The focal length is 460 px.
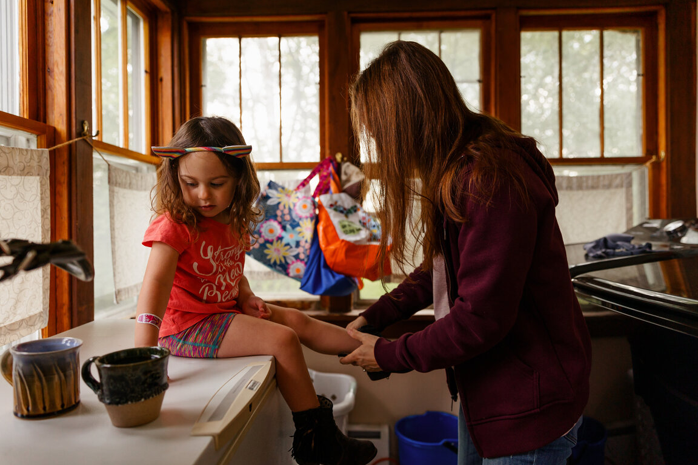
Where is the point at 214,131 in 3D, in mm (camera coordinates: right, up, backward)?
(-352, 267, -1211)

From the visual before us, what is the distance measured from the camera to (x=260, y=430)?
918mm

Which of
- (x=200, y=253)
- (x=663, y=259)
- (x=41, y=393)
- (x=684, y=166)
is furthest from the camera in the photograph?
(x=684, y=166)

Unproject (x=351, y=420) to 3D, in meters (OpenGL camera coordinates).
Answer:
(0.01, -0.94, -2.29)

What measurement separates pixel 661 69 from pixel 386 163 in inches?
84.1

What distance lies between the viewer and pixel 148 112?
226 centimetres

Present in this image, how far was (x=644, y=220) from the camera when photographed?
237 cm

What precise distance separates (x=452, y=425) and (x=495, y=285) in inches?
63.5

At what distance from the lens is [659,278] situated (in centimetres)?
122

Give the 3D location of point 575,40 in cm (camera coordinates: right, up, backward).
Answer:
(118, 100, -238)

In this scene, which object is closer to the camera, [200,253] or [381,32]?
[200,253]

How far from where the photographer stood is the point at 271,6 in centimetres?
231

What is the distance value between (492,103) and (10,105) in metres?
2.00

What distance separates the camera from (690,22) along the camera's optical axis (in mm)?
2268

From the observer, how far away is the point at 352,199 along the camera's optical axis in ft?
7.07

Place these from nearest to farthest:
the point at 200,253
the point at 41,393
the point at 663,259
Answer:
the point at 41,393
the point at 200,253
the point at 663,259

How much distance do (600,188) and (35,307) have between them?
2.49m

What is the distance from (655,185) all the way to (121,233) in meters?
2.55

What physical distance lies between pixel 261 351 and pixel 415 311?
445mm

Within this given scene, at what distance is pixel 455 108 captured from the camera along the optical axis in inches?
36.4

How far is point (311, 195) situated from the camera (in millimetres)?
2217

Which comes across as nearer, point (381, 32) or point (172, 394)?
point (172, 394)

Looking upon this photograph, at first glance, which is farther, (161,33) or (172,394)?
(161,33)
